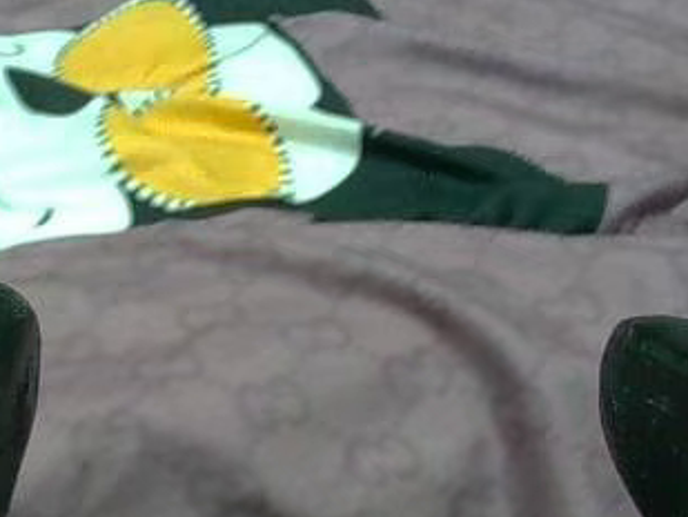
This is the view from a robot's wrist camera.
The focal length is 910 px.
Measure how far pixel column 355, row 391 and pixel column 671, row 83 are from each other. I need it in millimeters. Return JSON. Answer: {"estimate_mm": 239}
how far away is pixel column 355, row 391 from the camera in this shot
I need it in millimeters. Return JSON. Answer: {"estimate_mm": 208}
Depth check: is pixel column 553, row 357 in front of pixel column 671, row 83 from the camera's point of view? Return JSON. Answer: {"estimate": true}
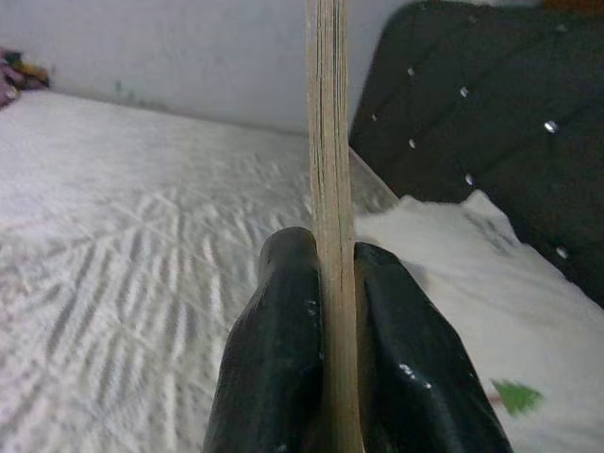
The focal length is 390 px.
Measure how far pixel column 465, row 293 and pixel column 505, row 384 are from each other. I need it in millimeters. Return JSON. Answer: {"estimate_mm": 138}
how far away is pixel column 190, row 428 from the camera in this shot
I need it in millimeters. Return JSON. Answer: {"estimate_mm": 438}
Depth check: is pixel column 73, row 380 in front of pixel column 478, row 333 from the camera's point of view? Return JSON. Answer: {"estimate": true}
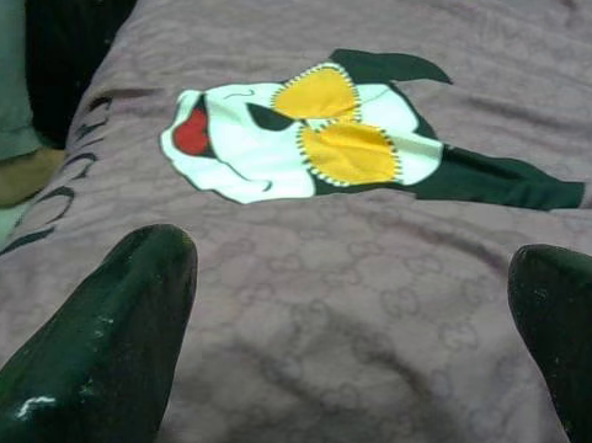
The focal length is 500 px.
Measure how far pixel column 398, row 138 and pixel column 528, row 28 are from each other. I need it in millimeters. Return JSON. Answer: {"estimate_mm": 263}
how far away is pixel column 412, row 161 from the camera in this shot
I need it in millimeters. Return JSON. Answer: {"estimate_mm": 318}
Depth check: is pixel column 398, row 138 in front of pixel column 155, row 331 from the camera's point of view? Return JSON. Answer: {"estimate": false}
